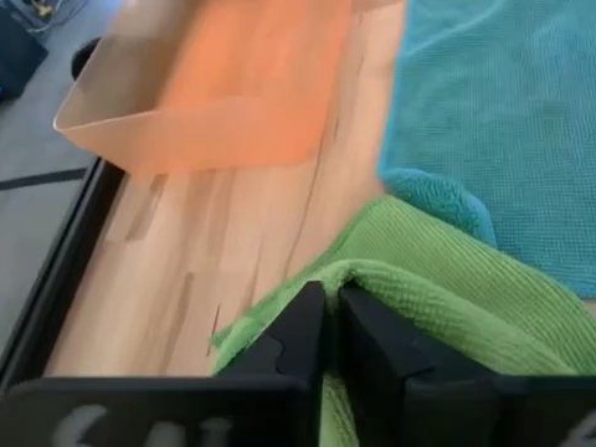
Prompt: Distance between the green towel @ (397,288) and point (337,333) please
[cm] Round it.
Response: about 2cm

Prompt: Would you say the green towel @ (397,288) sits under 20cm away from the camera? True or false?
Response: true

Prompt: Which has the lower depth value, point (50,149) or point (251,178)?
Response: point (251,178)

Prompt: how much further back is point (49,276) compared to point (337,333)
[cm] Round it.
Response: about 18cm

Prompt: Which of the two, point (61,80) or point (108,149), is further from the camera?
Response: point (61,80)

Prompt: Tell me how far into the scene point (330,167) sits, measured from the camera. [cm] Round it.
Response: about 25cm

